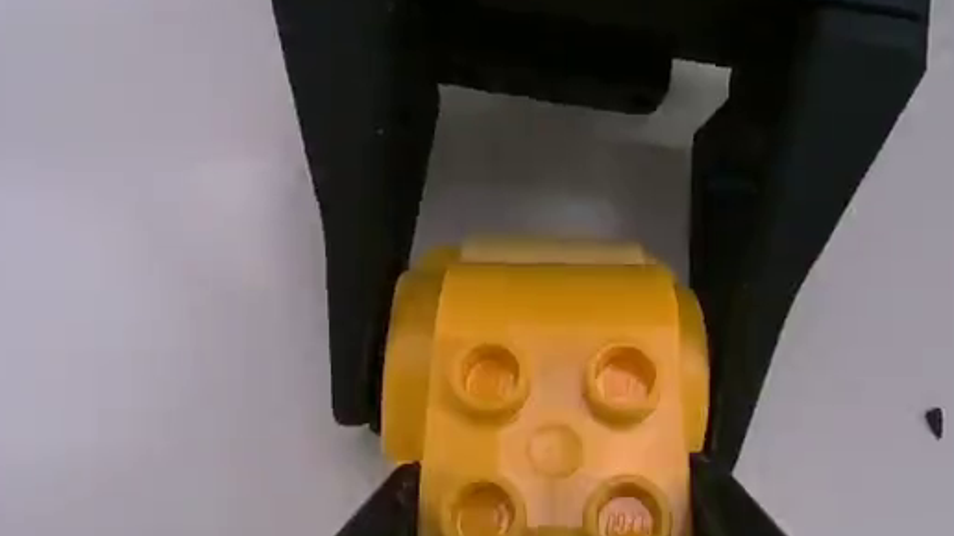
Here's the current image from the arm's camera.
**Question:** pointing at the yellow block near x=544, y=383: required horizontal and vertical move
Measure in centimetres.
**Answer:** Left: 0.2 cm and up: 1.8 cm.

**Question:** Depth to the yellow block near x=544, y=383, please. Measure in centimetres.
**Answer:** 8.7 cm.

